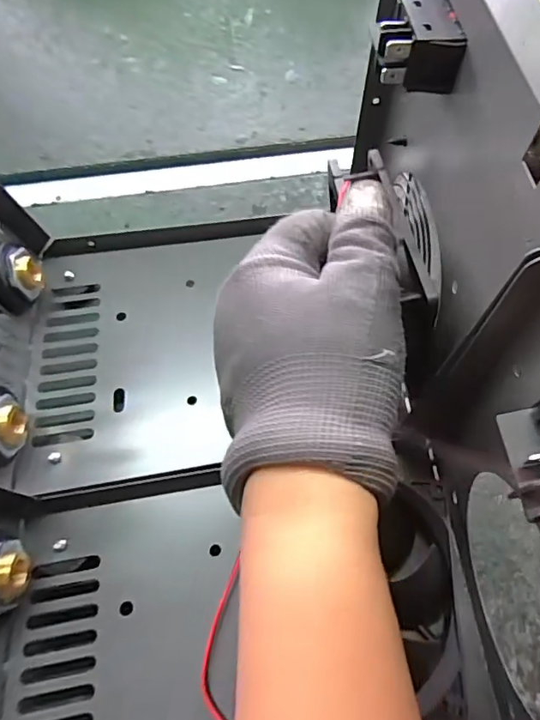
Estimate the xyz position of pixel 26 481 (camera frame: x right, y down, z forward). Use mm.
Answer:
(-116, 56, 284)

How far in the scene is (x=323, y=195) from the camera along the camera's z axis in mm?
359

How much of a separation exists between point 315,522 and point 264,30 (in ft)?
1.457

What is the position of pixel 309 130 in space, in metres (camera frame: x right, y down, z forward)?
(0.032, -0.181, 0.383)

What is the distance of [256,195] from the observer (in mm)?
368

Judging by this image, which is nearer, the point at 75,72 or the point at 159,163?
the point at 159,163

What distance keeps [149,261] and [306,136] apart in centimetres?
15.7

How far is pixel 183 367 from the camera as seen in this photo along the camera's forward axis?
1.007 ft

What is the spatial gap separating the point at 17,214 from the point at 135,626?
22.1 cm

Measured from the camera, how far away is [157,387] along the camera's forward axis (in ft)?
0.997

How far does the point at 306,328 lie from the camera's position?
0.162m

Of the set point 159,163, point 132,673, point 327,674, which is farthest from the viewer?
point 159,163

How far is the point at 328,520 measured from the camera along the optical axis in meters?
0.148

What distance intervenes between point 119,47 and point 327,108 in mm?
187

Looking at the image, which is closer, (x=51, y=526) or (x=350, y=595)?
(x=350, y=595)

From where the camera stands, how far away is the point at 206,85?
41.1 centimetres

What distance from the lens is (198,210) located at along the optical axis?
1.199 feet

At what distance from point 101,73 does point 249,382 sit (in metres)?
0.372

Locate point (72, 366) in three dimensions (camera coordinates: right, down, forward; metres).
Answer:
(-0.107, 0.000, 0.312)

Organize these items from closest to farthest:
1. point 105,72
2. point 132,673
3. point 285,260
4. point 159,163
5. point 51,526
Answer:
point 285,260
point 132,673
point 51,526
point 159,163
point 105,72

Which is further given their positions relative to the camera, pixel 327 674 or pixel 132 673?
pixel 132 673

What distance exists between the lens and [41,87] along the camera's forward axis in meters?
0.417

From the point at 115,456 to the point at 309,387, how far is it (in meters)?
0.162
